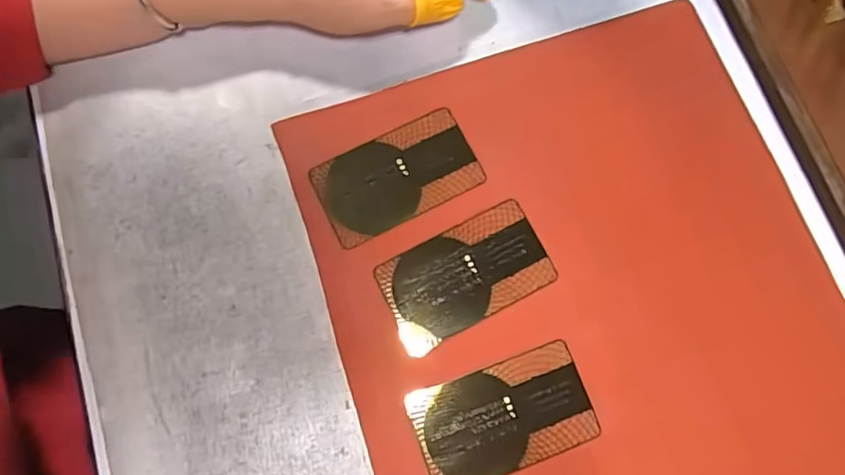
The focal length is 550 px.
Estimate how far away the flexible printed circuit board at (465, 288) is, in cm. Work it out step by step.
Edges: (391, 315), (537, 236)
Real span: about 8.5 cm
Apparent span = sqrt((537 - 391)^2 + (315 - 236)^2) = 166 px
Distance = focal length * real span / apparent span = 550 * 8.5 / 166 = 28.2 cm
